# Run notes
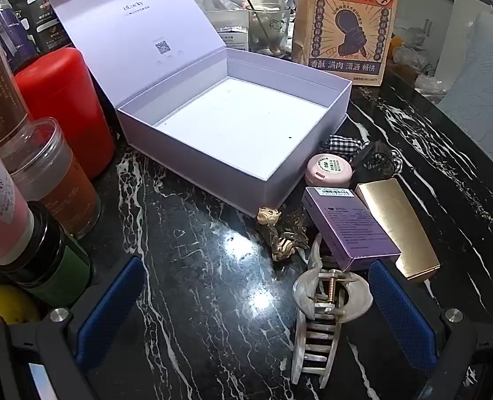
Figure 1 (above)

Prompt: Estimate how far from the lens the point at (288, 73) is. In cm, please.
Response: 37.5 cm

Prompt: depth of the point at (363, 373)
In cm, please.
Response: 16.8 cm

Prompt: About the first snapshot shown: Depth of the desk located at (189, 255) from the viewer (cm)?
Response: 24.4 cm

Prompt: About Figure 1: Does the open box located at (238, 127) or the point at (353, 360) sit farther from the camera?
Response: The open box located at (238, 127)

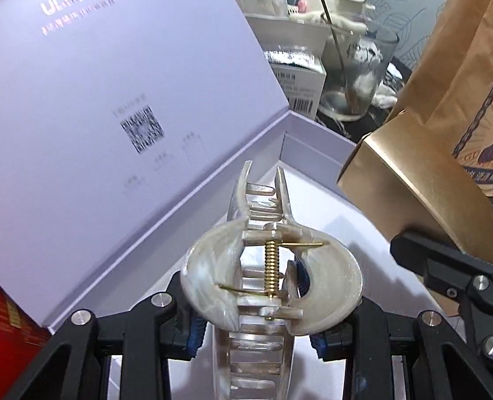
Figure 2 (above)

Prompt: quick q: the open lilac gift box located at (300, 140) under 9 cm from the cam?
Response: No

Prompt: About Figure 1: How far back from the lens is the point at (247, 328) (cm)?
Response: 20.2 cm

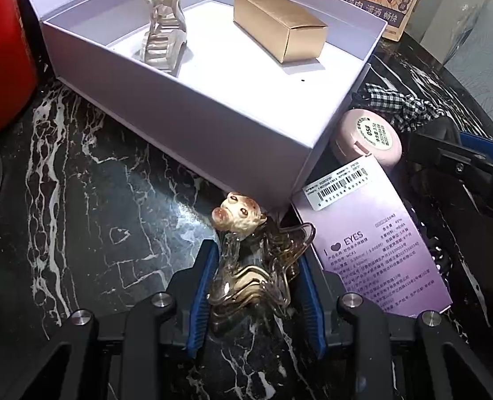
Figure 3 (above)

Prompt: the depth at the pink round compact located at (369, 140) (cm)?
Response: 15.6 cm

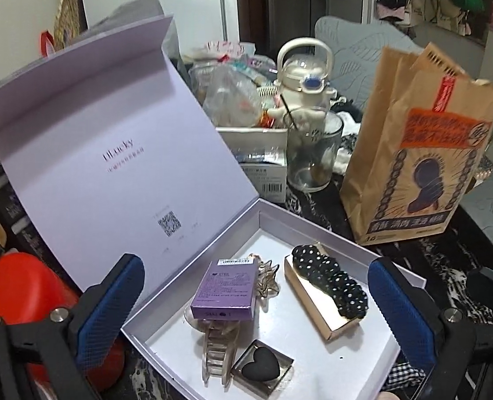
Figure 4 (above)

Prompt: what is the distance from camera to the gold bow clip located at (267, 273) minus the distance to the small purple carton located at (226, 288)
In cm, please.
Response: 6.6 cm

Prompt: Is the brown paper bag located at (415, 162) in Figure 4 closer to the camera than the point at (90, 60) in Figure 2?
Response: No

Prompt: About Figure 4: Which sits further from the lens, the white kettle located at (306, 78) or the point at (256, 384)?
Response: The white kettle located at (306, 78)

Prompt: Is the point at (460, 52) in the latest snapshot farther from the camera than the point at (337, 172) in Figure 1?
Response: Yes

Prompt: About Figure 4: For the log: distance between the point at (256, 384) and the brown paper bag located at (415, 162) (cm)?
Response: 27.0 cm

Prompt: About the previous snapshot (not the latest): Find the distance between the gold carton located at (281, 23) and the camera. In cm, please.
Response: 18.9 cm

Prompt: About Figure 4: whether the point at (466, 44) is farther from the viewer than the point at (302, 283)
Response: Yes

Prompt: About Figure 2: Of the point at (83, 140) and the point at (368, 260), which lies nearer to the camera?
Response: The point at (83, 140)

